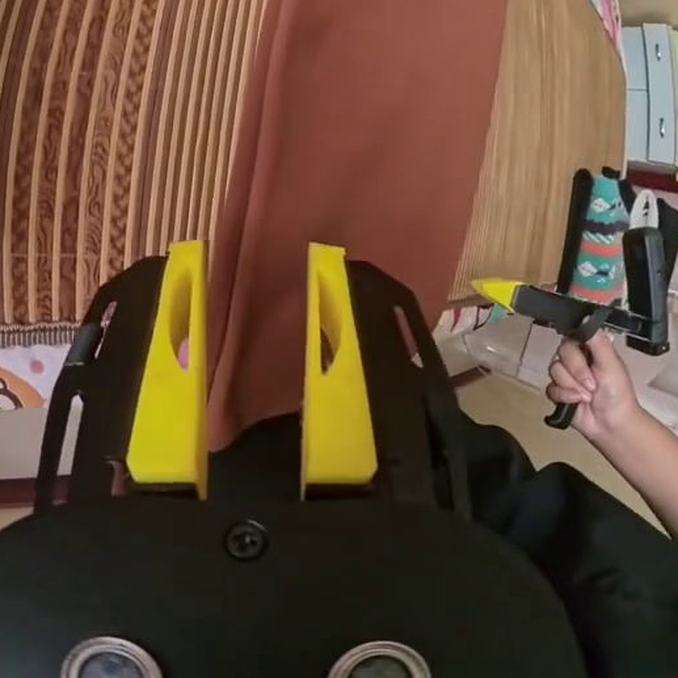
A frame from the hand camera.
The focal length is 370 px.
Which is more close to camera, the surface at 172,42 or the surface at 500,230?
the surface at 172,42
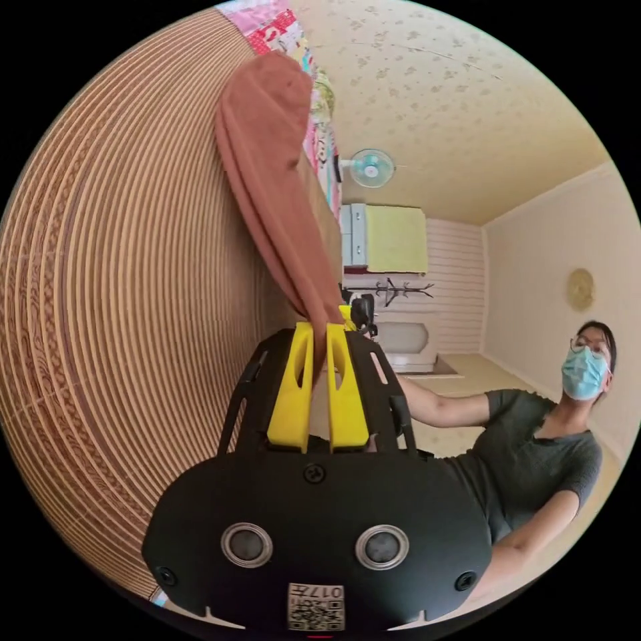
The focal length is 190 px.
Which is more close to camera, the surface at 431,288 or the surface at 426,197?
the surface at 426,197
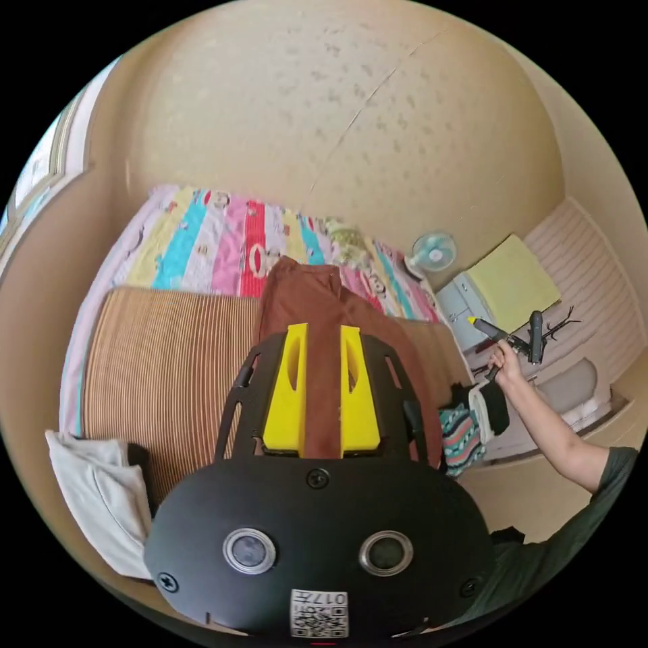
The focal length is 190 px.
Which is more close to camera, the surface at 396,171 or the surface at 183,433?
the surface at 183,433
